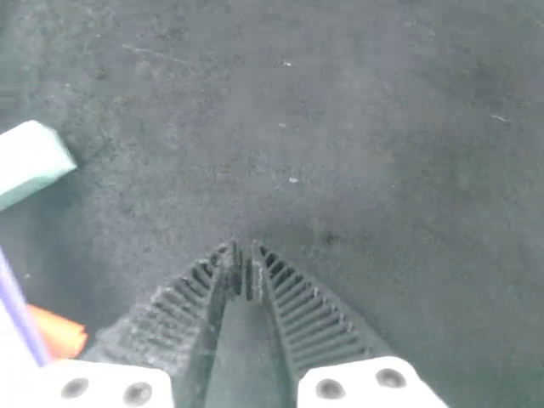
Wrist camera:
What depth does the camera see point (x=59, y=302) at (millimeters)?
141 millimeters
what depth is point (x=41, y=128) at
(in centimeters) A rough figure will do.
14 centimeters
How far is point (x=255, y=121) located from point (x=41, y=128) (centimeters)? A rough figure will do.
8 centimeters
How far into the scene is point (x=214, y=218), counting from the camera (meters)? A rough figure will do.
0.15 meters
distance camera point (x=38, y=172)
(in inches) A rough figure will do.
5 inches
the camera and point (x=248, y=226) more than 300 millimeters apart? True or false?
false
